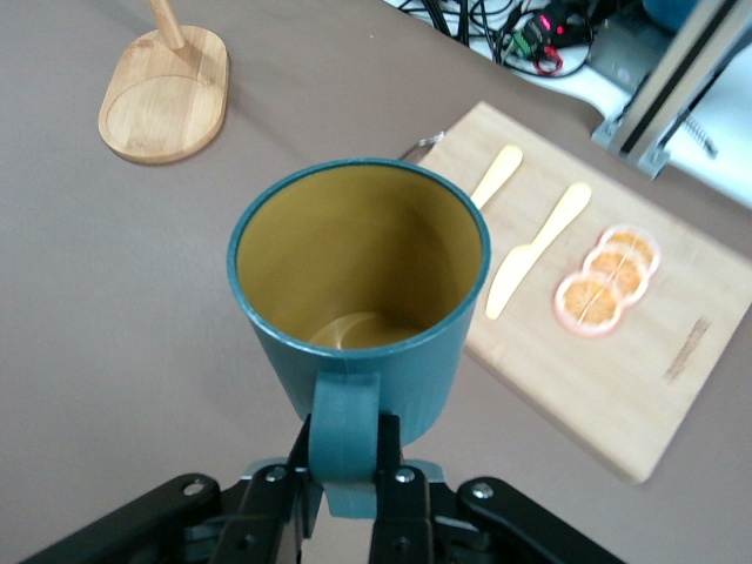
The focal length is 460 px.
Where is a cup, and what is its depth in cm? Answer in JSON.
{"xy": [358, 259], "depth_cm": 20.3}
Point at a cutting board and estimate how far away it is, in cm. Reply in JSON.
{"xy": [619, 390], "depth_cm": 37.3}
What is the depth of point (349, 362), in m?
0.13
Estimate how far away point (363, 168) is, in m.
0.17
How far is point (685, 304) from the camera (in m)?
0.41
